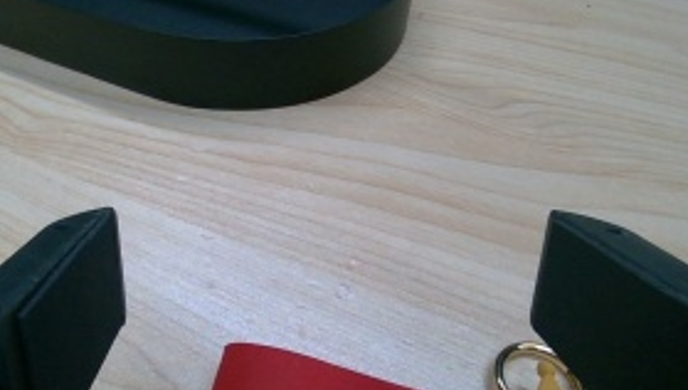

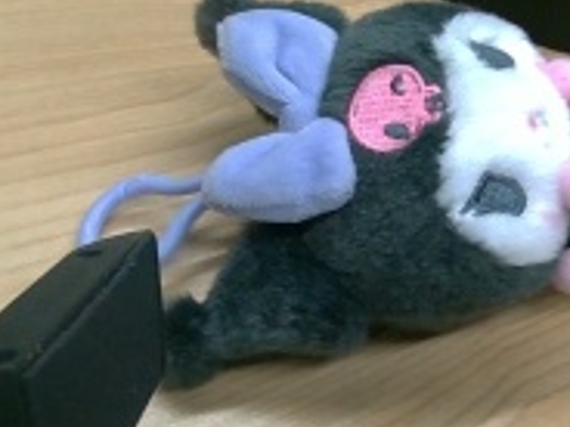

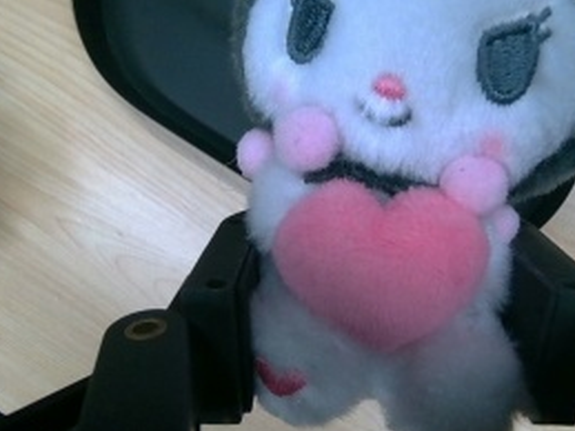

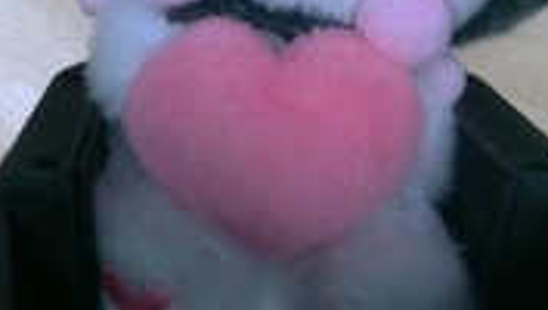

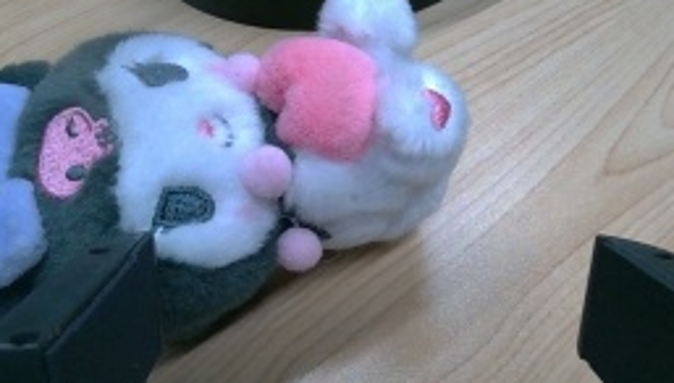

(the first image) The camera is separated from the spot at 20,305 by 6.1 centimetres.
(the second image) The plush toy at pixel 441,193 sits 12.0 centimetres from the camera.
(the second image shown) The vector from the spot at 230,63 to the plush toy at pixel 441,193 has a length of 5.0 centimetres.
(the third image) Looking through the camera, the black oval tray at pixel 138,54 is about 30.3 centimetres away.
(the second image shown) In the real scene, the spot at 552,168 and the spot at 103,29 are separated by 14.4 centimetres, point to point.
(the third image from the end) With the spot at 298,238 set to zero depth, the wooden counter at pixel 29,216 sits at 26.1 centimetres.
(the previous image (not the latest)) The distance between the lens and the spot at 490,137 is 8.3 centimetres.
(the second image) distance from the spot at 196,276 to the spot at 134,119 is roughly 5.5 centimetres
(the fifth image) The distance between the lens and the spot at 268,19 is 21.4 centimetres.
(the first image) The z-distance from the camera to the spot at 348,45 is 20.1 centimetres.
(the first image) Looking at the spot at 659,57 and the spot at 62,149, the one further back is the spot at 659,57.
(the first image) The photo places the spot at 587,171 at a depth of 19.6 centimetres.
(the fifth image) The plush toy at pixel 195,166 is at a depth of 11.1 centimetres.
